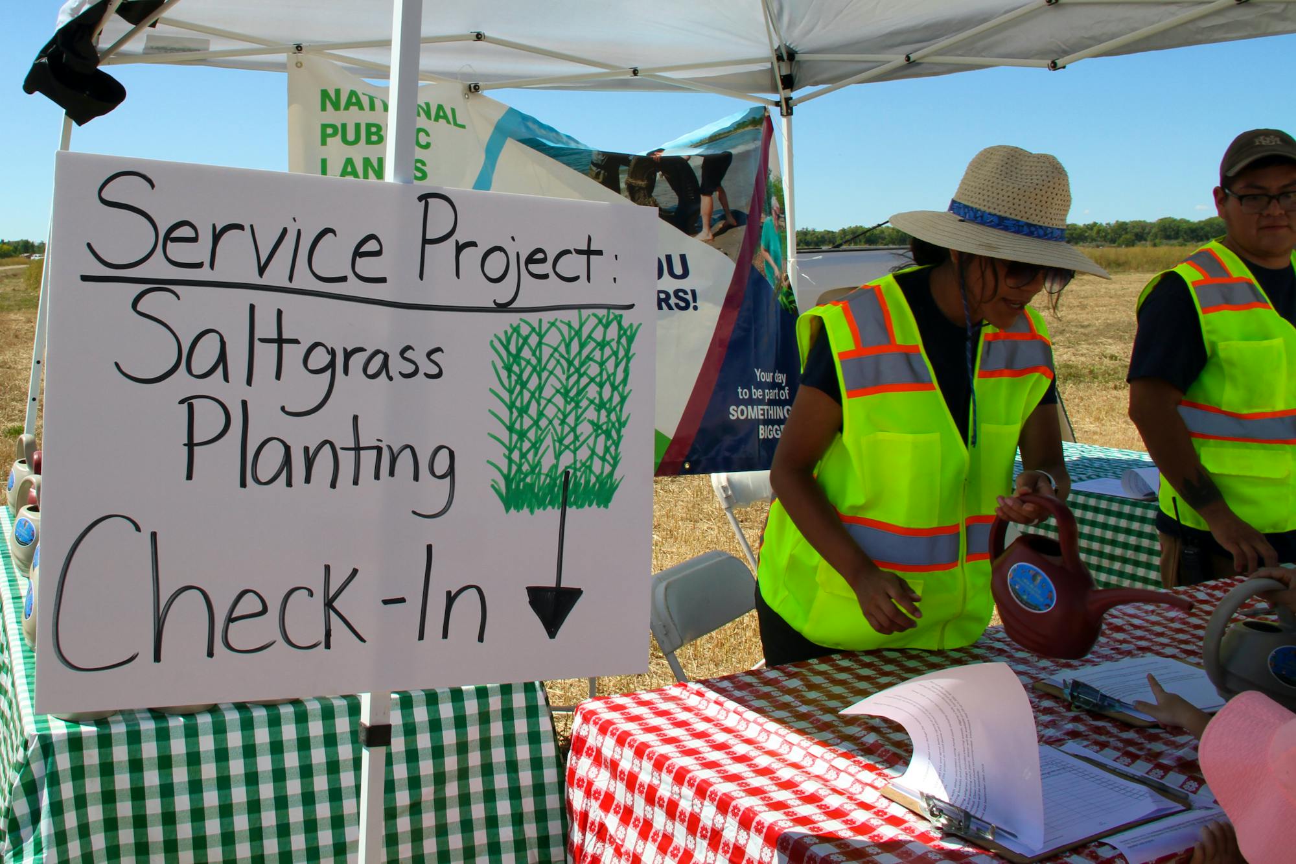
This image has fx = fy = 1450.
| the printed form at pixel [1003, 761] / the clipboard at pixel [987, 830] distance (metres) | 0.07 |
| the red watering can at pixel [1055, 589] z-depth (metres) | 1.76 |
| the printed form at pixel [1003, 761] camera range (metres) | 1.41 |
| 3D distance between point [198, 682] and the red watering can at pixel [1055, 589] (metres) | 1.00 |
